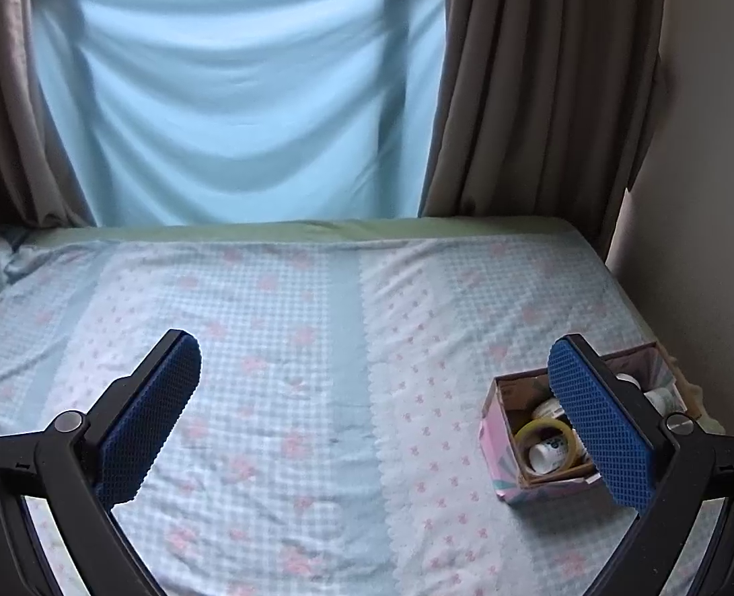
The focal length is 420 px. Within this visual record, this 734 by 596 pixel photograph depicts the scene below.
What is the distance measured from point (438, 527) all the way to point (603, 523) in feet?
0.784

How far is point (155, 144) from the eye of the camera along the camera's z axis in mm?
964

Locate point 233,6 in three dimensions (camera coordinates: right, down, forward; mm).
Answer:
(-330, -682, 769)

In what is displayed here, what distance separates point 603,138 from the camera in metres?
0.836

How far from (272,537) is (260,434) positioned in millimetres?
164

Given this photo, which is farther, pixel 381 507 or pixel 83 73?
pixel 83 73

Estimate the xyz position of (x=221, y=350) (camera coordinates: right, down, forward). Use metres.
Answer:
(-0.253, 0.099, 0.692)

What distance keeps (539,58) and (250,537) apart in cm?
103.6

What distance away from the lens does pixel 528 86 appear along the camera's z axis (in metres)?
0.802

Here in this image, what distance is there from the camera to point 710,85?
540mm

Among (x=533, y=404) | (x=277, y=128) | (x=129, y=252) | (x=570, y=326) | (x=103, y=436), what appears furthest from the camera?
(x=277, y=128)

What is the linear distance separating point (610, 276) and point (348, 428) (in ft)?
2.216

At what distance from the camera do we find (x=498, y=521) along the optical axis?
1.601 feet

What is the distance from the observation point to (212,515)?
484 millimetres

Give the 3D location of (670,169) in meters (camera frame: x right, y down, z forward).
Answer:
(0.705, -0.261, 0.731)

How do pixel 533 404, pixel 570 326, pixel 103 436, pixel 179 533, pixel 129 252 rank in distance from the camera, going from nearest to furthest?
1. pixel 103 436
2. pixel 179 533
3. pixel 533 404
4. pixel 570 326
5. pixel 129 252

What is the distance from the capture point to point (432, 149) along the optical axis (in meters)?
0.915

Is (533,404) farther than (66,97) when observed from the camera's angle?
No

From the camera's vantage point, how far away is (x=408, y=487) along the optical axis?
0.534 meters

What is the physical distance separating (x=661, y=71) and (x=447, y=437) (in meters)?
0.920

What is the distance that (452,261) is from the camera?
876 millimetres

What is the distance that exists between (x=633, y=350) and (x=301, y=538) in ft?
1.851

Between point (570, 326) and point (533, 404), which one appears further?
point (570, 326)
